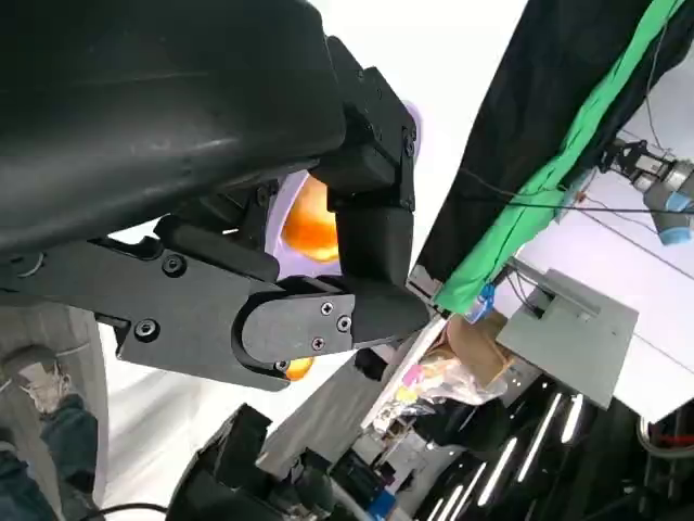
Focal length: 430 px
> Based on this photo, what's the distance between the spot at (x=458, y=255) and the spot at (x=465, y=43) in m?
0.600
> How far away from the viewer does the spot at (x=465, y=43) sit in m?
0.437
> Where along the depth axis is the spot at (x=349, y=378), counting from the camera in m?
3.519
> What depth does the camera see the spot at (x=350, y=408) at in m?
4.286
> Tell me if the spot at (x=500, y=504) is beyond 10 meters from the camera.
no
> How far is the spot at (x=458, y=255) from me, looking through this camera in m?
0.985
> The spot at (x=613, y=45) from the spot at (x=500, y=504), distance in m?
4.656
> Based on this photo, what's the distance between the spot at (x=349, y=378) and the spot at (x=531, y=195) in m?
2.912
